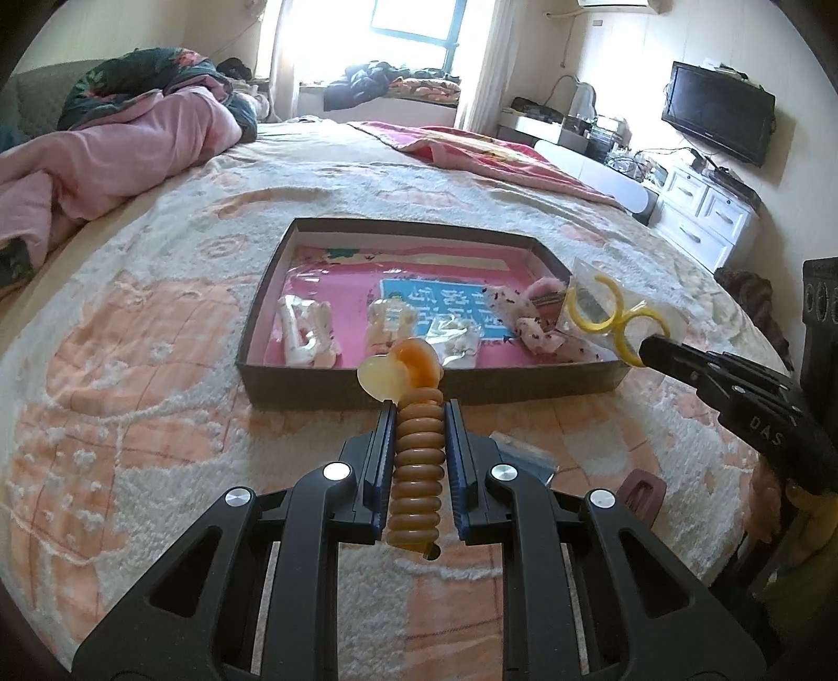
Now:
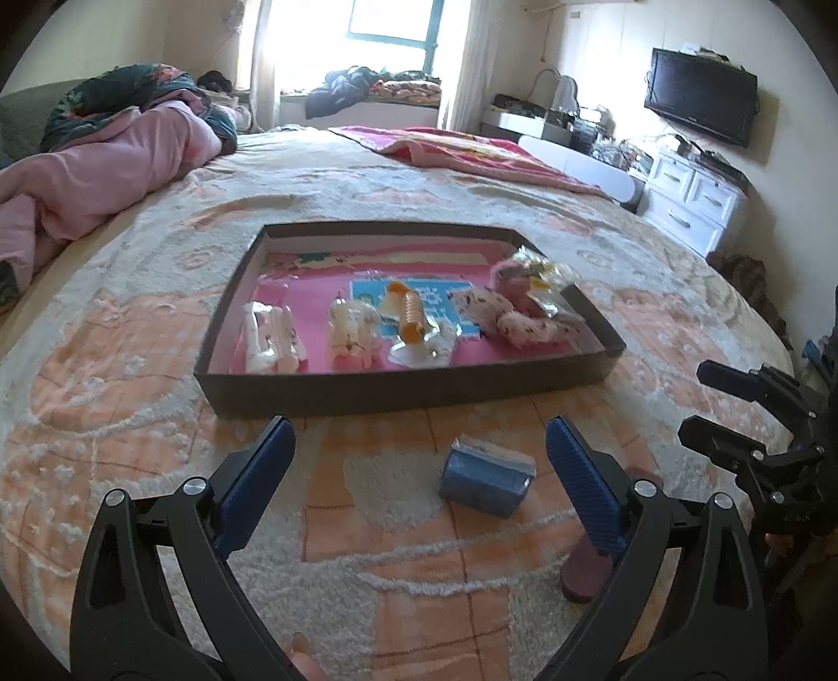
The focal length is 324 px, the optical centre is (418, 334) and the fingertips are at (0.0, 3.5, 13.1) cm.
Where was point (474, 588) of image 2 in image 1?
[499, 573]
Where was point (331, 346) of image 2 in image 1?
[372, 344]
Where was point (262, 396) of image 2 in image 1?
[301, 388]
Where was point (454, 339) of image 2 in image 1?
[478, 341]
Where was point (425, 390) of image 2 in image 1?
[457, 389]
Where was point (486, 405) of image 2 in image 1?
[511, 406]
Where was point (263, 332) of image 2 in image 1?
[299, 326]
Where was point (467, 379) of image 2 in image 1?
[496, 381]
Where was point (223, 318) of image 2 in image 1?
[259, 309]
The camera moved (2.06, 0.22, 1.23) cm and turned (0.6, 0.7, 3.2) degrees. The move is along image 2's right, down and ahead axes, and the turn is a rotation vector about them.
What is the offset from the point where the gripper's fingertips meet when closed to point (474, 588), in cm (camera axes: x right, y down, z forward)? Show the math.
In image 1: (499, 573)
Lens distortion: too large to triangulate
Depth ≈ 11.5 cm
Right of the camera ≈ 2.6 cm
Down from the camera ≈ 11.9 cm
From the fingertips = (right, down, depth) − fingertips = (2.6, 11.9, 11.5) − (0.0, 3.5, 13.1) = (2.6, 8.4, -1.6) cm
Between the fingers? no
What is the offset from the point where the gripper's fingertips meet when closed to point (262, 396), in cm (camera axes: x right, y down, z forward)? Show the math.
In image 1: (301, 388)
Lens distortion: too large to triangulate
Depth ≈ 16.5 cm
Right of the camera ≈ -8.8 cm
Down from the camera ≈ 3.5 cm
From the fingertips = (right, down, depth) − fingertips = (-8.8, 3.5, 16.5) − (0.0, 3.5, 13.1) = (-8.8, 0.0, 3.4) cm
Between the fingers? no
